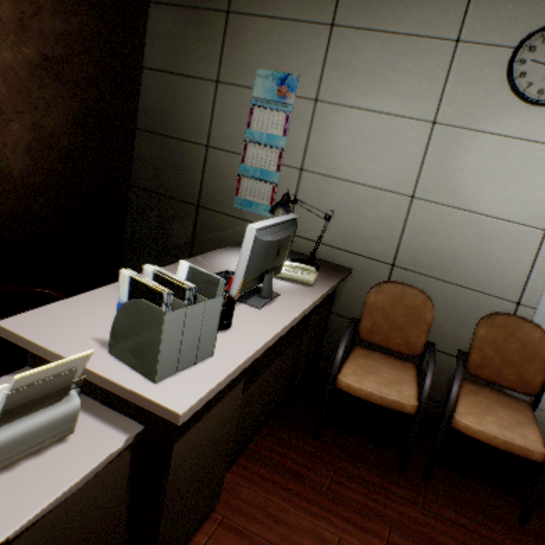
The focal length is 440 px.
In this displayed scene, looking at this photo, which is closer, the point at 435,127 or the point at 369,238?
the point at 435,127

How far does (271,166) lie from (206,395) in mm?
2191

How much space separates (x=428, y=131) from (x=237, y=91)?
143cm

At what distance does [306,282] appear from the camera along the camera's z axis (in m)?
2.63

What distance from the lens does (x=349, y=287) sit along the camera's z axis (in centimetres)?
327

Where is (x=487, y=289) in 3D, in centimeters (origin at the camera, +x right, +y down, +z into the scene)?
(140, 11, 288)

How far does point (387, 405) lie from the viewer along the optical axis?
2478 millimetres

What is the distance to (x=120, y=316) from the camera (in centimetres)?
150

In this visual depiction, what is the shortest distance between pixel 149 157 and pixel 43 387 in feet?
9.50

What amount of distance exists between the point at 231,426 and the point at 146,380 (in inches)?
25.1

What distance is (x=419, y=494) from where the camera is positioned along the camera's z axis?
2.45 m

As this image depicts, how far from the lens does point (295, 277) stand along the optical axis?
2621 mm

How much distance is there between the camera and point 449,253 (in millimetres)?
2929

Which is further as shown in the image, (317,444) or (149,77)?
(149,77)

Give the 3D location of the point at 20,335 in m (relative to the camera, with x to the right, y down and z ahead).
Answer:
(-0.88, 0.22, 1.57)

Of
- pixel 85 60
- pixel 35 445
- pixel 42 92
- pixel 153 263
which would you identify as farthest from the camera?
pixel 153 263

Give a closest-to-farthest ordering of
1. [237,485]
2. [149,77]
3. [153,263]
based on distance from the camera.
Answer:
[237,485] < [149,77] < [153,263]

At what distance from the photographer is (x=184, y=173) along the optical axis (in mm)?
3633

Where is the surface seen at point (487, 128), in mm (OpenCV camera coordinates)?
(1323, -890, 2677)

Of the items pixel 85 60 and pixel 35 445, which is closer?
pixel 35 445

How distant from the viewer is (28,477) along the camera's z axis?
4.09 ft

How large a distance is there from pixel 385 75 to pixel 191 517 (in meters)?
2.71

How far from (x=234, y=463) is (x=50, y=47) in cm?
277
